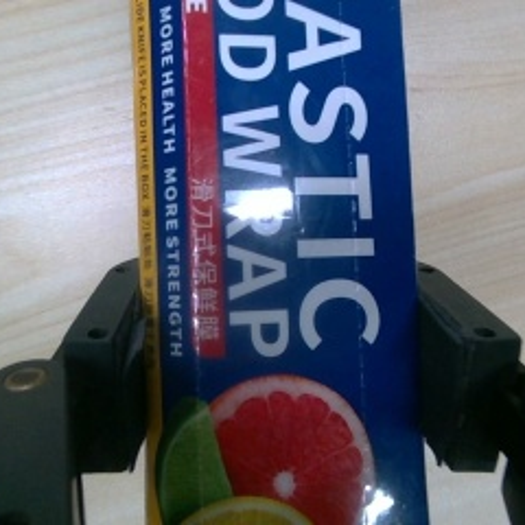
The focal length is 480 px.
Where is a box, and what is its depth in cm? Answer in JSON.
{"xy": [278, 248], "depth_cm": 8.1}
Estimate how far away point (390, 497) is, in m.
0.08
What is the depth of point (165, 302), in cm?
8.2
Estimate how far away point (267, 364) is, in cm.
7.8
